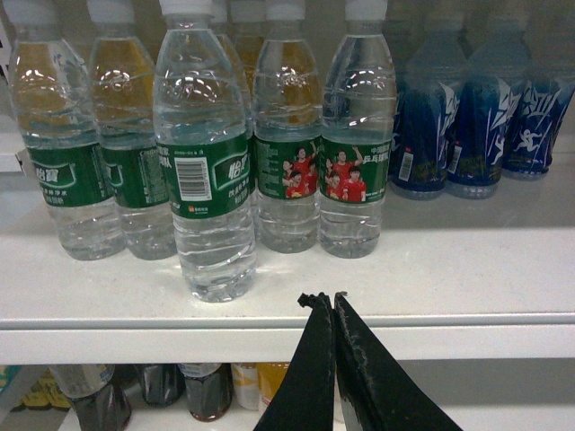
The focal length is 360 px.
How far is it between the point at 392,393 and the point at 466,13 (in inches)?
18.70

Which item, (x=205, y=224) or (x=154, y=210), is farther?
(x=154, y=210)

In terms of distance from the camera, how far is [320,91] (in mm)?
297

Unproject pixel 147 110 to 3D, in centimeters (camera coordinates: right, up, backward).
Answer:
(-11.9, 9.3, -28.9)

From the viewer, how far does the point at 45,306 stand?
296mm

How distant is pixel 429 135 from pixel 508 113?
9.3 cm

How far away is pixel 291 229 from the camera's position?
35.1 cm

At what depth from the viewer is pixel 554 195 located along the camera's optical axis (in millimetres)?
479

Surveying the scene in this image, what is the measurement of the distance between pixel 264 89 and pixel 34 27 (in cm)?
17.7

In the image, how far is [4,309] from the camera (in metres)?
0.292

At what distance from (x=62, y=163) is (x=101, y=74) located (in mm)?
83

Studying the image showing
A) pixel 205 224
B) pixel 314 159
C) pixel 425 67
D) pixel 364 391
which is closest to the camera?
pixel 364 391

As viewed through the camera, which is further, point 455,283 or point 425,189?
point 425,189

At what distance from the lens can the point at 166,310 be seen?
0.292m

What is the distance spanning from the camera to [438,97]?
1.331 ft

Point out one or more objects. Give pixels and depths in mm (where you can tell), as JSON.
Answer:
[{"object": "water", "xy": [206, 171]}, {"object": "white shelf", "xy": [449, 288], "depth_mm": 314}]

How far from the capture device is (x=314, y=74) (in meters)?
0.295

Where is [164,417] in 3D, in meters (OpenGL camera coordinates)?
(-0.187, -0.279, -0.513)
